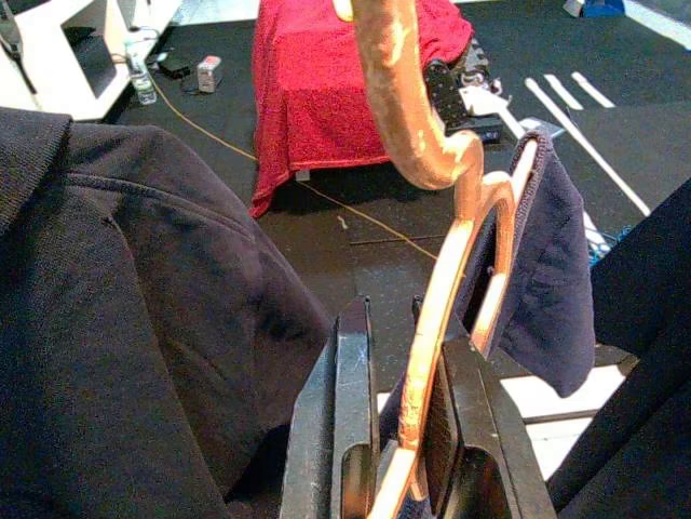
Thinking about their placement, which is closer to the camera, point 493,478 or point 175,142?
point 493,478

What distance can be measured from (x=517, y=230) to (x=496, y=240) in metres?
0.012

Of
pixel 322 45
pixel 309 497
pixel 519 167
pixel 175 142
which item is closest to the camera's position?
pixel 309 497

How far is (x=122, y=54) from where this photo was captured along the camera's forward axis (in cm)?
147.5

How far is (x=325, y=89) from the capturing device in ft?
3.066

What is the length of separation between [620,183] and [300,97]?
0.820 meters

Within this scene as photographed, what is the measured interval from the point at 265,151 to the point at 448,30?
19.54 inches

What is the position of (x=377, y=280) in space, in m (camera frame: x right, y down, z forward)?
(0.071, 0.064, 0.970)

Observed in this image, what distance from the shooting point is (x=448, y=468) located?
0.225 ft

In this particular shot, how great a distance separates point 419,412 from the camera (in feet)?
0.253

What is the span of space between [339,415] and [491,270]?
78 millimetres

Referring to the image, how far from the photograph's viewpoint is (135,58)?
146.6cm

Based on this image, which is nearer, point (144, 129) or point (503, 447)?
point (503, 447)

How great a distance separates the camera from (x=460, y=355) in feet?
0.258

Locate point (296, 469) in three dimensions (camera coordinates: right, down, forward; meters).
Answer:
(-0.007, 0.032, 0.063)

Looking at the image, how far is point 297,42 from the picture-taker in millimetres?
945

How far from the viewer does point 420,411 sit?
0.077 metres

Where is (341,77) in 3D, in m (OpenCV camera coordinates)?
(-0.009, -0.375, 0.923)

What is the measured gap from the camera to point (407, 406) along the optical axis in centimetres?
7.7

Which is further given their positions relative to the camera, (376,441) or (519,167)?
(519,167)

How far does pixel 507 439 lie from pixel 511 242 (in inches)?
2.72

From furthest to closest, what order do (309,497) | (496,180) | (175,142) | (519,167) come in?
1. (175,142)
2. (519,167)
3. (496,180)
4. (309,497)

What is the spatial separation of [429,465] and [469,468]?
0.013m
